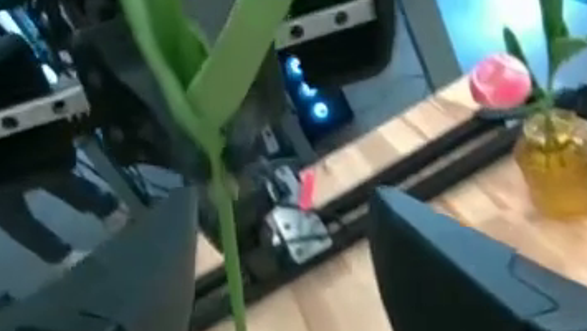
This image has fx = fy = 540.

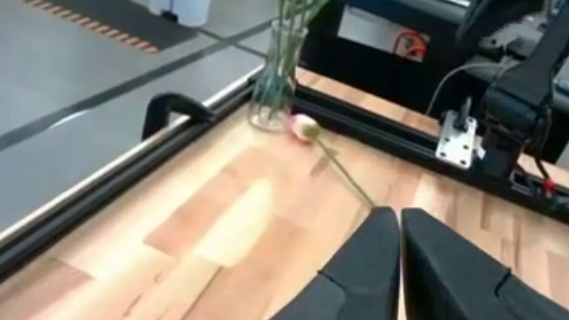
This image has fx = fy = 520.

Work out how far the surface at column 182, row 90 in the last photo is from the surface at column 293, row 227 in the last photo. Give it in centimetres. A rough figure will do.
211
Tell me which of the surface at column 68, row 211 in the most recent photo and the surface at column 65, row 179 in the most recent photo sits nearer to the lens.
surface at column 68, row 211 in the most recent photo
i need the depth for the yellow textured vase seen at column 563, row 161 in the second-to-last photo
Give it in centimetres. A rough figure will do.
52
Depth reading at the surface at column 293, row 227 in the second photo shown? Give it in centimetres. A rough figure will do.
55
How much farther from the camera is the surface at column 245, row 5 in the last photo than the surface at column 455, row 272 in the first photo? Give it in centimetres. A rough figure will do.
385
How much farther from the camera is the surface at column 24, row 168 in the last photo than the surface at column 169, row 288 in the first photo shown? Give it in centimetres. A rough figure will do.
178
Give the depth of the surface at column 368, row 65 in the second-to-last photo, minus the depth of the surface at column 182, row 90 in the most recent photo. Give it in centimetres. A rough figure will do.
-233
